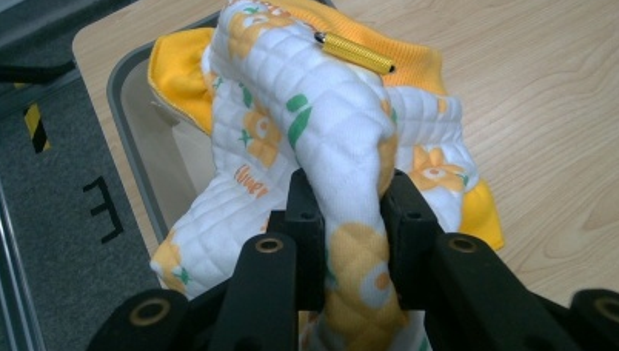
### Give the 3D distance separating the spot at (167,134) and the spot at (154,156). [centimeters] Tell me briefly.
Straight line: 5.7 cm.

### Say which is nearer to the lens: the spot at (167,134) or the spot at (287,310). Tell me briefly.
Closer: the spot at (287,310)

### From the camera, how far is the spot at (154,156)? [centimeters] Tell me briefly.
It's 28.1 cm away.

